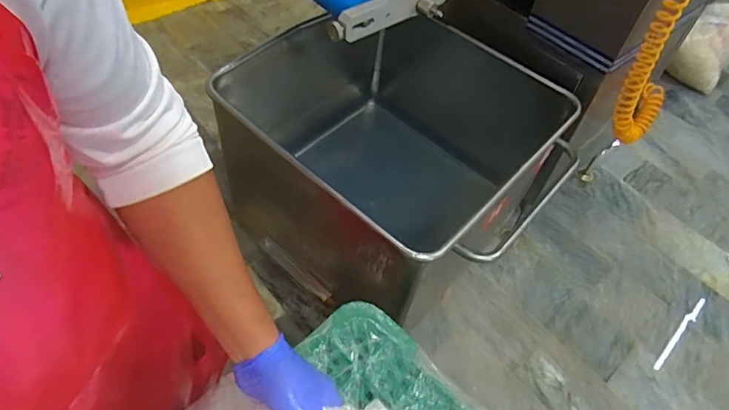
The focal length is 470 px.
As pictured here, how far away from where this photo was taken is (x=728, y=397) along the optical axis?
1.359m

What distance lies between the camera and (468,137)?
4.743ft

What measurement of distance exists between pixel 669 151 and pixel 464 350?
53.74 inches

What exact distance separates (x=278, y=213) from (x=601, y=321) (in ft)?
3.557

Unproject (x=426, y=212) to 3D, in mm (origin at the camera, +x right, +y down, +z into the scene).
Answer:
(205, 26, 1549)

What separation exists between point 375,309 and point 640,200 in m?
1.554

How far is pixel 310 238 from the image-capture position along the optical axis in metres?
1.226

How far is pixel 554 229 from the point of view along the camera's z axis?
1.718 m

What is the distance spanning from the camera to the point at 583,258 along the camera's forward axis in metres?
1.656

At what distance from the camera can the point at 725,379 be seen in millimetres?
1383

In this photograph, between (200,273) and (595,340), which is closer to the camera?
(200,273)

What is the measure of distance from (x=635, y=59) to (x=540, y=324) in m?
0.831

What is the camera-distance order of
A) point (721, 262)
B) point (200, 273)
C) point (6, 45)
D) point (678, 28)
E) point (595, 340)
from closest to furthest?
point (6, 45), point (200, 273), point (678, 28), point (595, 340), point (721, 262)

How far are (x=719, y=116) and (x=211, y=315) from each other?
2.429 m

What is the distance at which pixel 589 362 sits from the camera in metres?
1.416

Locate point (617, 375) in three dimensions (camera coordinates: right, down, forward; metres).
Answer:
(0.752, 0.507, 1.390)

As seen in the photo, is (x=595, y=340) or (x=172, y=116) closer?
(x=172, y=116)

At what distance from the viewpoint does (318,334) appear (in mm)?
661

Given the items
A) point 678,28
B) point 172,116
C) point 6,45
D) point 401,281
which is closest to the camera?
point 6,45

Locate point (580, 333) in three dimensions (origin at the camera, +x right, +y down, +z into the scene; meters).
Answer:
(0.685, 0.405, 1.480)

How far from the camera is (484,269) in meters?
1.588

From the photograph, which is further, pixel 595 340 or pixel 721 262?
pixel 721 262

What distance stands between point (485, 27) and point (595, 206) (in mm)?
876
